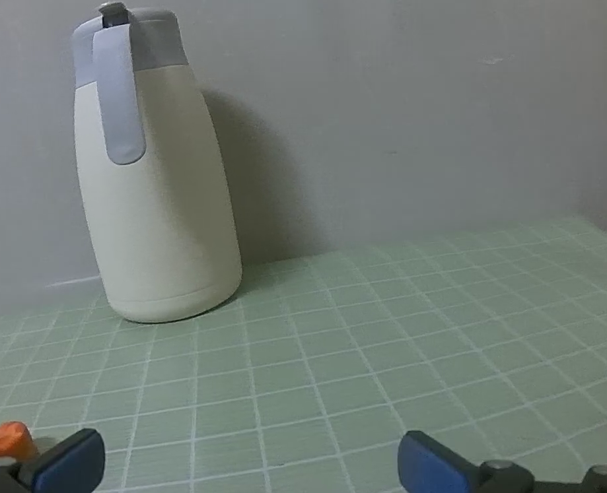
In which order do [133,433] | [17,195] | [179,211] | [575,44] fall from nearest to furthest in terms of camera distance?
[133,433], [179,211], [17,195], [575,44]

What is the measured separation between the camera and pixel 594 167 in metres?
0.567

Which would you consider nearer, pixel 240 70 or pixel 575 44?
pixel 240 70

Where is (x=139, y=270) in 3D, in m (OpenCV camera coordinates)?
(-0.135, 0.018, 0.389)

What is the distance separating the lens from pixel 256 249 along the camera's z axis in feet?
1.750

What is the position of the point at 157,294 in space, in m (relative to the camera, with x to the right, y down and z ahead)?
(-0.121, 0.038, 0.394)

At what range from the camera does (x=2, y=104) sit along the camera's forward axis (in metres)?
0.454

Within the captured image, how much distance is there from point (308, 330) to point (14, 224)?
1.190 ft

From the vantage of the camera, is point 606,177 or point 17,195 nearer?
point 17,195

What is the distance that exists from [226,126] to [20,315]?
0.302 m

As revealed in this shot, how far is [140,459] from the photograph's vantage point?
236 millimetres

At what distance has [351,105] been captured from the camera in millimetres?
511

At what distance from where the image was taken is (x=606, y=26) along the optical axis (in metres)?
0.523

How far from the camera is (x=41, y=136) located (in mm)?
471

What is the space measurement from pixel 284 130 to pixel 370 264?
165 millimetres

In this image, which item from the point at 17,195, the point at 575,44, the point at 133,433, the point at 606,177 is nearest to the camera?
the point at 133,433

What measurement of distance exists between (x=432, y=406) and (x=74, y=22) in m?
0.494

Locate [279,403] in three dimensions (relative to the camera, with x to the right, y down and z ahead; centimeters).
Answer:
(-1.4, 9.1, 27.6)

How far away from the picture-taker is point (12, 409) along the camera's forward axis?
0.290 m

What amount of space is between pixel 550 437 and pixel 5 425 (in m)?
0.302

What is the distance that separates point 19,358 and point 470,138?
0.520 meters

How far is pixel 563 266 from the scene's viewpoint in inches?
17.02

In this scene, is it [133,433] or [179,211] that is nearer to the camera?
[133,433]
